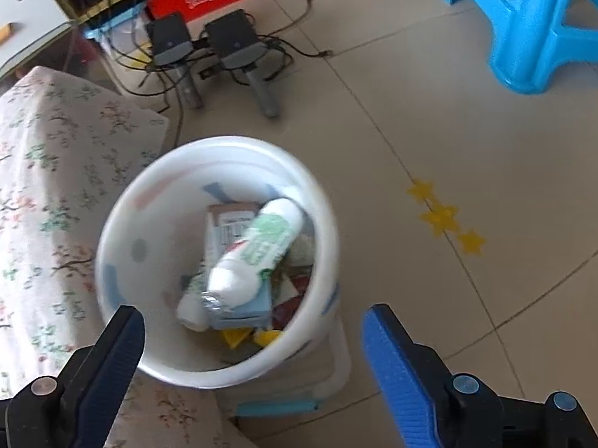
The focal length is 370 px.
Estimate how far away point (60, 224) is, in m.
0.301
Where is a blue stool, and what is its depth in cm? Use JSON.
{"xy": [536, 52], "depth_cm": 49.7}
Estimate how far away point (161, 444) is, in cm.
23.6
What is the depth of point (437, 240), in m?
0.516
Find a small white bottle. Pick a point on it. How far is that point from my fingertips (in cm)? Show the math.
Where the fingertips would meet: pixel (257, 316), depth: about 12.9 cm
Small white bottle: pixel (233, 284), depth: about 27.2 cm
Ahead = object depth - fingertip depth = 27.2 - 12.9 = 14.3 cm
Right of the fingertips: about -1.6 cm
Down from the fingertips: about 1.5 cm
Total distance = sqrt(ahead^2 + right^2 + down^2) = sqrt(14.3^2 + (-1.6)^2 + 1.5^2) = 14.5 cm
